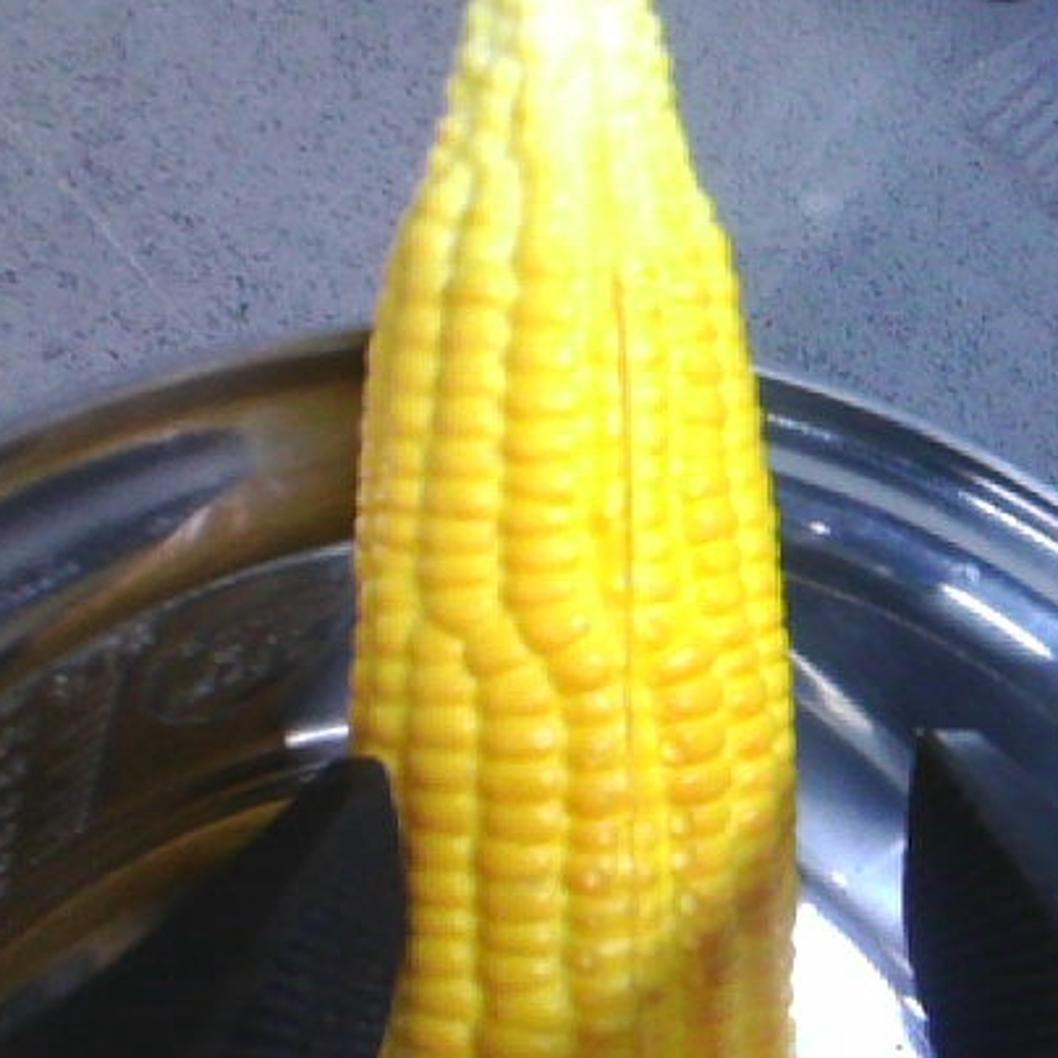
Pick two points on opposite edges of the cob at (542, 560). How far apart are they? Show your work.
Physical span ~ 4.1 cm
Edge pixels: (358, 563), (777, 558)
Span in pixels = sqrt((777 - 358)**2 + (563 - 558)**2) = 419 px
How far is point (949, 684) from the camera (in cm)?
19.4
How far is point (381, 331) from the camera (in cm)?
12.2
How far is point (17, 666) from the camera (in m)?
0.125
